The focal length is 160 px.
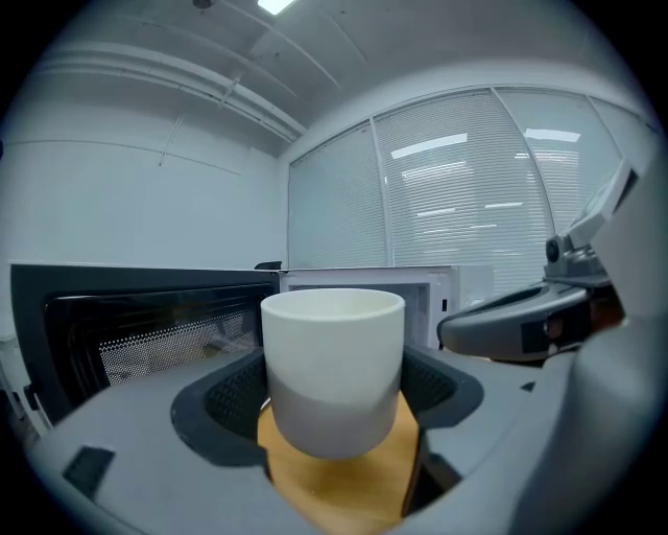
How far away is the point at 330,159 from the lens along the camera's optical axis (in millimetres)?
1435

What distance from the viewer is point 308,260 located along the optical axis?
162.1 centimetres

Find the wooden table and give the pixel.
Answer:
(344,492)

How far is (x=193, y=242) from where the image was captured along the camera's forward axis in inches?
47.01

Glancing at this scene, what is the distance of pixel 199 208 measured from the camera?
1.236m

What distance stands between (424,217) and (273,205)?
1.786 metres

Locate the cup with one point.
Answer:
(331, 366)

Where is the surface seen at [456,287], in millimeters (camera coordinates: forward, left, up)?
(247, -226, -35)

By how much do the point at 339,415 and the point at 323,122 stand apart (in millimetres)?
2319

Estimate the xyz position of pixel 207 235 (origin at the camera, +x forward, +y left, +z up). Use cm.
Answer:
(129.9, 125.1, 32.8)

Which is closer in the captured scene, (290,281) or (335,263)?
(290,281)

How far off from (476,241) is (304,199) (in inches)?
63.61

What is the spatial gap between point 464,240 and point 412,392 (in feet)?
3.641

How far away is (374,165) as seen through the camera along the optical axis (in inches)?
45.67

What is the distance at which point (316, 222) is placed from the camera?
154.4 cm

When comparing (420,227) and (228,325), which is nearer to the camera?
(228,325)

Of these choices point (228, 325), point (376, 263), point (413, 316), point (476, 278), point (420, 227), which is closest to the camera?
point (228, 325)

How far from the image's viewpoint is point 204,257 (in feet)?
4.160

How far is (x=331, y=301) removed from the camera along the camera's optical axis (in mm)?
99
